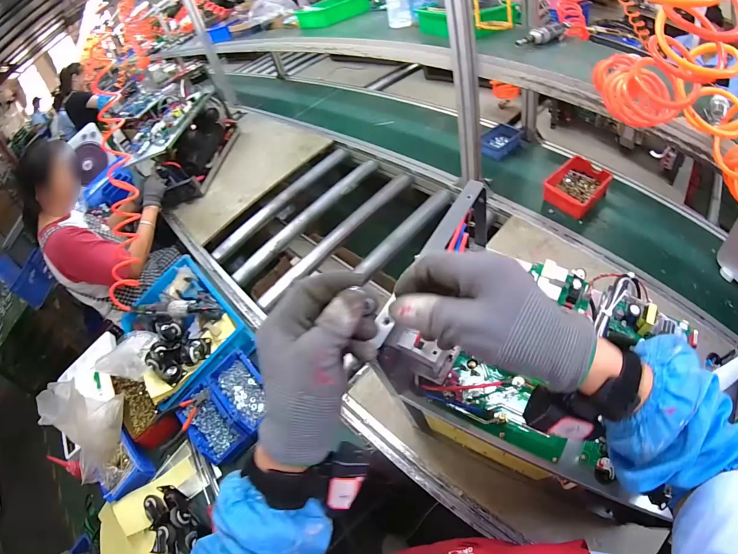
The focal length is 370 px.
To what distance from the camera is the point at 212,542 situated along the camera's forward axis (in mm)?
257

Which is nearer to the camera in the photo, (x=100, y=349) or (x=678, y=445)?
(x=678, y=445)

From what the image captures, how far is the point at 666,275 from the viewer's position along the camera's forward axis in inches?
27.99

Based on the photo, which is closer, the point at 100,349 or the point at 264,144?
the point at 100,349

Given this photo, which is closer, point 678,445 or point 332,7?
point 678,445

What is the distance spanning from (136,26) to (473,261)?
3287mm

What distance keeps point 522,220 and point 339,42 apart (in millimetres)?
753

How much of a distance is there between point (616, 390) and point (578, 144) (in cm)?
114.2

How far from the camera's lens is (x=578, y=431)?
240 mm

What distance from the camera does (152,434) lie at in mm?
689

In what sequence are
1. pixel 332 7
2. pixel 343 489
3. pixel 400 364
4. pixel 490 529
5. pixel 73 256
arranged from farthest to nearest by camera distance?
pixel 332 7, pixel 73 256, pixel 490 529, pixel 400 364, pixel 343 489

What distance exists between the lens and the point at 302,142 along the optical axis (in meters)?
1.38

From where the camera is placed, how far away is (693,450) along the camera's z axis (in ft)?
0.52

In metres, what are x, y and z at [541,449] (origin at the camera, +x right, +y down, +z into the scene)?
(0.191, 0.192, 0.351)

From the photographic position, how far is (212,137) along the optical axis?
1387 mm

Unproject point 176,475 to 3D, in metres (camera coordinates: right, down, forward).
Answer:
(-0.435, 0.429, 0.658)

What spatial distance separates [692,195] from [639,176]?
139.4 cm

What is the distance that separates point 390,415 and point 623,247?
713mm

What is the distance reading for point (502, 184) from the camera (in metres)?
1.03

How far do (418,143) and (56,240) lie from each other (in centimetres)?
124.9

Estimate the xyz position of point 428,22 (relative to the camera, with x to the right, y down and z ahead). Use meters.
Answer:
(0.145, -0.675, 0.809)

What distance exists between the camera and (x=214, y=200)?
4.194 ft

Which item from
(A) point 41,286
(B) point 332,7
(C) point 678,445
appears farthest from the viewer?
(A) point 41,286
